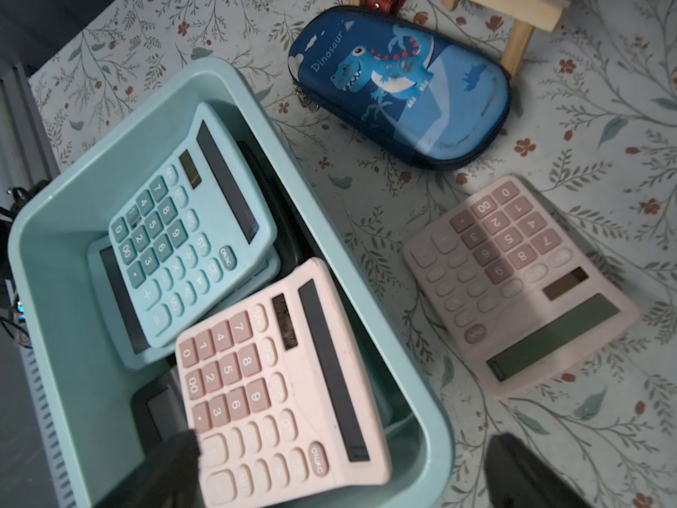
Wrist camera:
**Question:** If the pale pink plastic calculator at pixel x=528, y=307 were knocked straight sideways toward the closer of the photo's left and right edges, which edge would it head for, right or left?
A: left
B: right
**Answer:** B

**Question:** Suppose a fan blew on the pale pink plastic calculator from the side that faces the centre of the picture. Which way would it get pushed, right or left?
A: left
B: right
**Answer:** B

